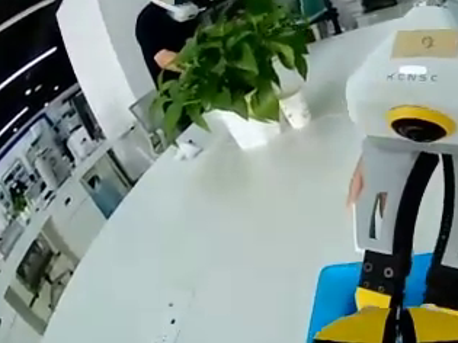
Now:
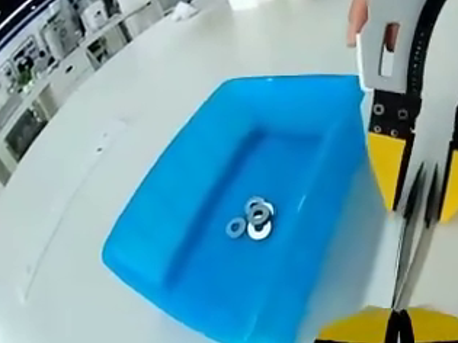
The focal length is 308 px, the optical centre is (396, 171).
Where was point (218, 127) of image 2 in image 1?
[331, 309]
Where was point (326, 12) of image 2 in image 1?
[345, 149]
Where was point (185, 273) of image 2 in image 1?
out of view
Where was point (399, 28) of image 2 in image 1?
moved
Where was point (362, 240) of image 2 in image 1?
out of view
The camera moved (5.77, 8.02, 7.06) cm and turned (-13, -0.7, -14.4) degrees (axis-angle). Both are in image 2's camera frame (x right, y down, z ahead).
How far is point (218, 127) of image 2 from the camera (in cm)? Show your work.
In image 1: (331, 309)
Lens distortion: too large to triangulate
Estimated depth ≈ 20.4 cm
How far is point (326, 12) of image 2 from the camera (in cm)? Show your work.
In image 1: (345, 149)
Lens distortion: too large to triangulate
Estimated depth ≈ 44.3 cm
